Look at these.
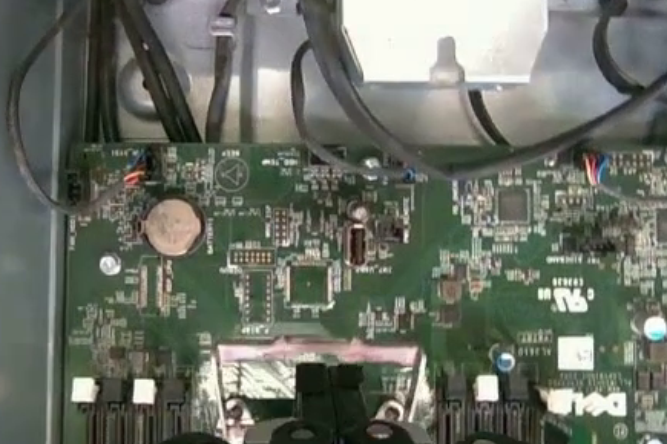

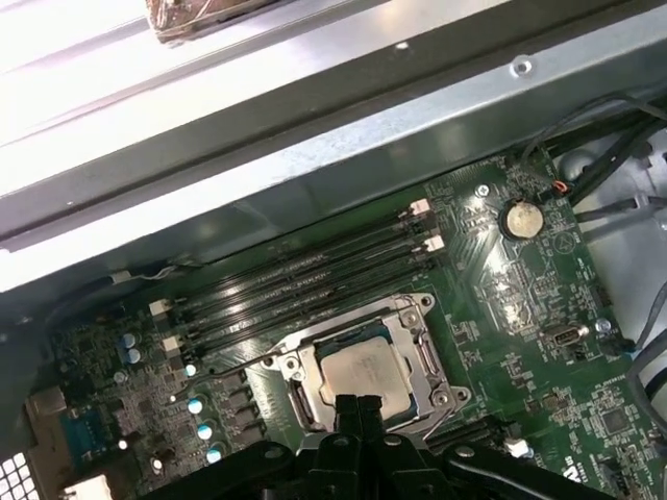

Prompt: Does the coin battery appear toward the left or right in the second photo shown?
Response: right

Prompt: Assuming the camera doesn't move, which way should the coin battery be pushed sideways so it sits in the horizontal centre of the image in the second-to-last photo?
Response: right

